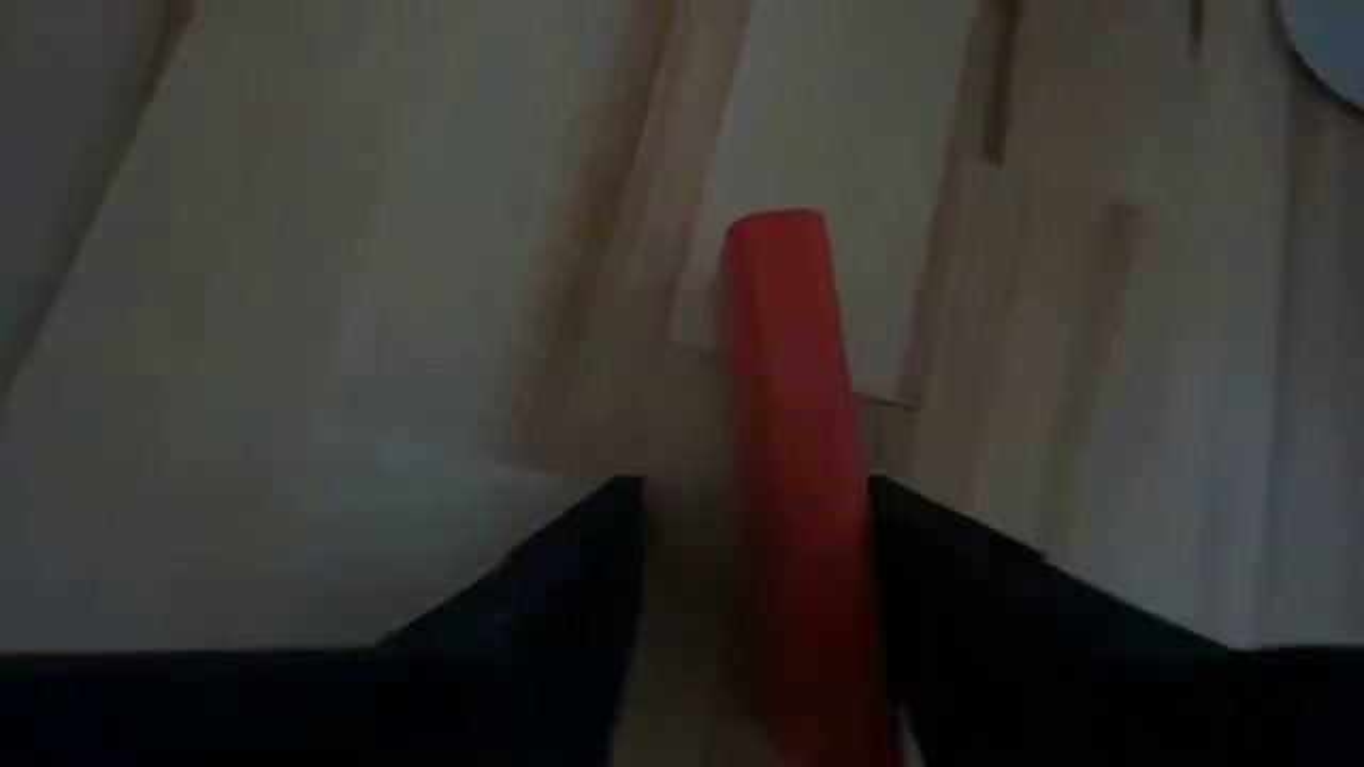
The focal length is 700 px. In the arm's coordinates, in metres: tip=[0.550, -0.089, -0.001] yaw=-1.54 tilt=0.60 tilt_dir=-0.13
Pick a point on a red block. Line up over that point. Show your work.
Red block: pixel (793, 429)
Going straight down, the gripper lands at: (756, 504)
Error right in the picture ≈ 0.000 m
Error up in the picture ≈ 0.008 m
Picture right, in the arm's axes = (cos(yaw), sin(yaw)) = (cos(-1.54), sin(-1.54)) = (0.031, -1.000)
Picture up, in the arm's axes = (-sin(yaw), cos(yaw)) = (1.000, 0.031)
Move = error right × picture right + error up × picture up = 0.000 × (0.031, -1.000) + 0.008 × (1.000, 0.031) = (0.008, 0.000) m
New position = tip + move = (0.550, -0.089) + (0.008, 0.000) = (0.558, -0.089) m
Length of the move = √(0.008² + 0.000²) = 0.008 m
Lined up already (within 0.02 m)? 0.008 < 0.02, so yes
